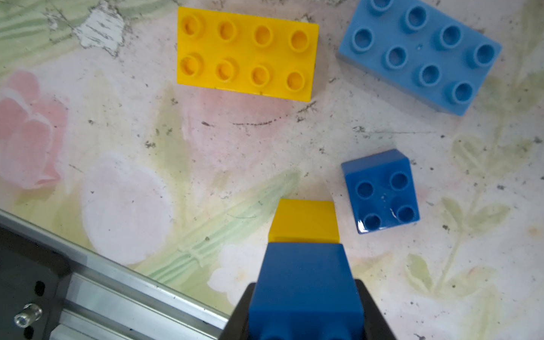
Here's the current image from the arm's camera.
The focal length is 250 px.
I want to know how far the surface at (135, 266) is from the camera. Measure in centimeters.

18.2 centimeters

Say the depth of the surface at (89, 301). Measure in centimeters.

19.5 centimeters

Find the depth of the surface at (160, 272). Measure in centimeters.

18.0 centimeters

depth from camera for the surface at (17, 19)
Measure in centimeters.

14.9 centimeters

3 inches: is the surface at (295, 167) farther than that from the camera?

yes

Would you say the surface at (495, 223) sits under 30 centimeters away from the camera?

yes

